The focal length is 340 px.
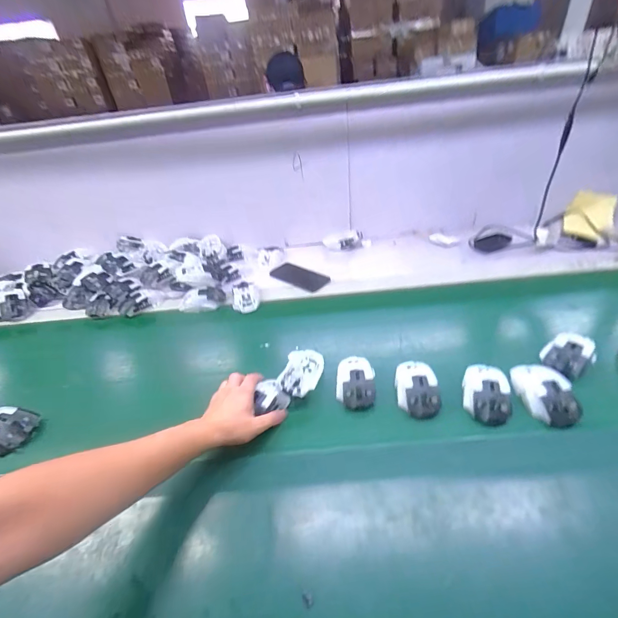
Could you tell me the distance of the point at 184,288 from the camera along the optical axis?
33.67 inches

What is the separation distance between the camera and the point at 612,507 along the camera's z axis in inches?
17.50

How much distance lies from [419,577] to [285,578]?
6.24 inches

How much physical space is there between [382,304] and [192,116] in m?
0.68

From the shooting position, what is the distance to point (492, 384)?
0.54 m

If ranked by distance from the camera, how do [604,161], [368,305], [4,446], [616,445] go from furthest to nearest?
1. [604,161]
2. [368,305]
3. [4,446]
4. [616,445]

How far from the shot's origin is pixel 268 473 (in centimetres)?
50.3

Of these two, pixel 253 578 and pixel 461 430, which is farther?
pixel 461 430

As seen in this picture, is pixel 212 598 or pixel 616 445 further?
pixel 616 445

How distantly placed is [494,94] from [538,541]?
3.014 feet

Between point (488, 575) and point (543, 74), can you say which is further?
point (543, 74)

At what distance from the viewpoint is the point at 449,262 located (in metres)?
0.87

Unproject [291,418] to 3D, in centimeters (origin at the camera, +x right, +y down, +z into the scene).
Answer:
(-2.9, 18.2, 56.1)

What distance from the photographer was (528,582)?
38.3cm

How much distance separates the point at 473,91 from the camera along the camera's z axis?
819mm

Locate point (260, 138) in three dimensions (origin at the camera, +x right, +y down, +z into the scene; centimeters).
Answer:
(-13.1, -46.1, 91.3)

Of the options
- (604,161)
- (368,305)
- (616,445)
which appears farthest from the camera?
(604,161)

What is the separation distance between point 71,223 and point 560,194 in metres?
1.53

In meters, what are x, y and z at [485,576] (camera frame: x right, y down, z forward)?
(0.203, 0.309, 0.390)

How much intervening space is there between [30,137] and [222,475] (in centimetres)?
108.5

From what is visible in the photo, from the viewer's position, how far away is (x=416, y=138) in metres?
0.93

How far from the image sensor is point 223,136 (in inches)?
35.94

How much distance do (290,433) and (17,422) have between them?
470 mm
